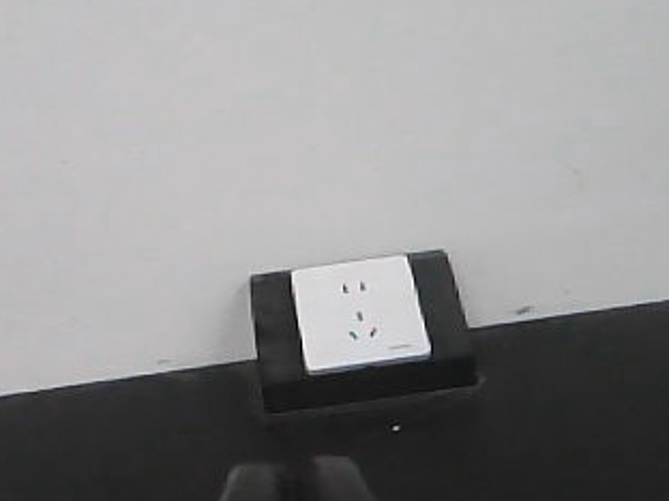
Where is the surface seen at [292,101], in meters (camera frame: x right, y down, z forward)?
(-0.029, -0.104, 0.735)

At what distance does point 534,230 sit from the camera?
2.590ft

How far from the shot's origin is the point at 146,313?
779 mm

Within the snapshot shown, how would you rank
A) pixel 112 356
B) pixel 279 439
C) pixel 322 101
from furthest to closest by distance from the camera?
pixel 112 356 > pixel 322 101 > pixel 279 439

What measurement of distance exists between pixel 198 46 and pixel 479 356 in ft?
0.97

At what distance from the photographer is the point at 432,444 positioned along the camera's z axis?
660 millimetres

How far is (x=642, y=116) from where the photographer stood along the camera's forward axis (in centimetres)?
76.6

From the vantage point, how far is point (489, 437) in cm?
66.1

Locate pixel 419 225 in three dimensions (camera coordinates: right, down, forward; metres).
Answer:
(0.062, -0.018, 0.779)

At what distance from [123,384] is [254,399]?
11.0 centimetres

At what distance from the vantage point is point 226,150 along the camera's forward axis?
0.74 m

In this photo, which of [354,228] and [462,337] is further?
[354,228]

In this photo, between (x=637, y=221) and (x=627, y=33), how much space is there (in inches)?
5.55

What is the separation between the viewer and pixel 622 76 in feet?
2.47

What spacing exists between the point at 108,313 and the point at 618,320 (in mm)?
379

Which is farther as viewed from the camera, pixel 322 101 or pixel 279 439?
pixel 322 101

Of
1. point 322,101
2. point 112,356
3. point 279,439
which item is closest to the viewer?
point 279,439

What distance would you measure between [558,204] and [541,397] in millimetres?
158

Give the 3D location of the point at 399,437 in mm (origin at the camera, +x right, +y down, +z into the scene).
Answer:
(41, 119, 669)

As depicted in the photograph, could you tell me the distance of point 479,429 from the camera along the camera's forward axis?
26.40 inches

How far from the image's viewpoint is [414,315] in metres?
0.73

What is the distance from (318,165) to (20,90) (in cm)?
21.1
